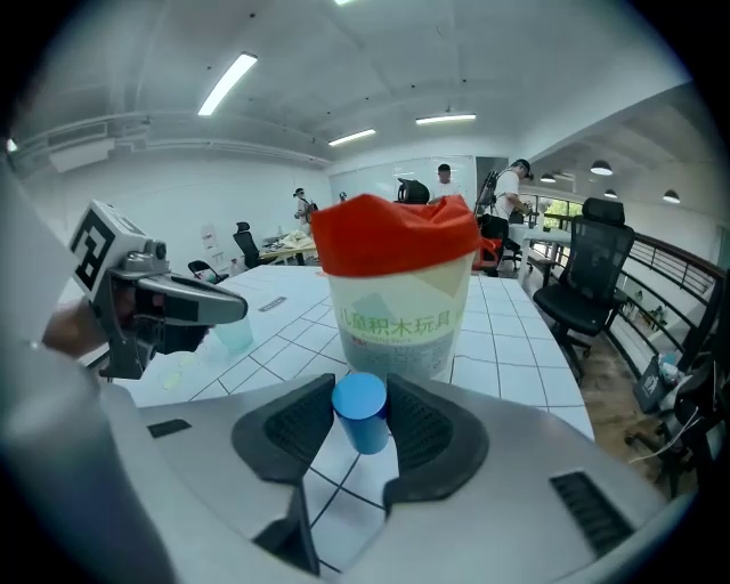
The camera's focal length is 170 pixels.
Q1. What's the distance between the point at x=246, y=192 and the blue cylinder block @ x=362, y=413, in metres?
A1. 4.429

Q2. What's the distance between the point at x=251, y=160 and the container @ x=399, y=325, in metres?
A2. 4.787

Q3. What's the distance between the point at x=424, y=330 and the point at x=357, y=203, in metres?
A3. 0.124

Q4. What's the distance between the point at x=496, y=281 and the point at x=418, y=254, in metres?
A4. 0.478

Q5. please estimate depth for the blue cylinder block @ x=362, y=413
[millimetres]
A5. 91

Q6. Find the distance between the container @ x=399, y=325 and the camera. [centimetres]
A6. 15.3

